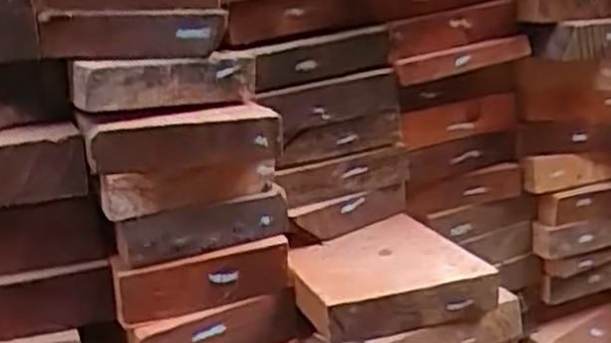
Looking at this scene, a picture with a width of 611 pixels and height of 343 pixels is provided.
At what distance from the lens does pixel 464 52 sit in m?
0.610

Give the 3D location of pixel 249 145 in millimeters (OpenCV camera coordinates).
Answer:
(-37, -17, 503)

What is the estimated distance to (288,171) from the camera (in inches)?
23.00

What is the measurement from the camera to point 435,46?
1.975ft

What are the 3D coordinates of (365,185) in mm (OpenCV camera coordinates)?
(48, 11, 607)

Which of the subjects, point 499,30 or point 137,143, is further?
point 499,30

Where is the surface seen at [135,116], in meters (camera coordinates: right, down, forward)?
(-0.108, -0.035, 0.488)

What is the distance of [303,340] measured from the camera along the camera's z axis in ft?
1.885

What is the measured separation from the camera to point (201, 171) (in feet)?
1.641

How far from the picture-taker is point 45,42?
1.645 ft

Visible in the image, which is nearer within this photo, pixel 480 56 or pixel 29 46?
pixel 29 46

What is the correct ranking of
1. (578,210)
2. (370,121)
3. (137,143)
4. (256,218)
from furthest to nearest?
(578,210) → (370,121) → (256,218) → (137,143)

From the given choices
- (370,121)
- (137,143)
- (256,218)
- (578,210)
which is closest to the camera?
(137,143)

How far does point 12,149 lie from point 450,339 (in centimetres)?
31.7

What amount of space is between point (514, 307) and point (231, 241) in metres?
0.208

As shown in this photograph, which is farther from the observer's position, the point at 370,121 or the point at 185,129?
the point at 370,121

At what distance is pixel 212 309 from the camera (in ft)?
1.757

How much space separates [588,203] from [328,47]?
12.16 inches

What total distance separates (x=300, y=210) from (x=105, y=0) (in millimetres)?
207

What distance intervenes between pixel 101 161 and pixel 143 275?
0.082 metres

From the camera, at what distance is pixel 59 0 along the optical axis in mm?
502

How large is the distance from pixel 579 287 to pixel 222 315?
382mm

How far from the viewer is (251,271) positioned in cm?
54.1
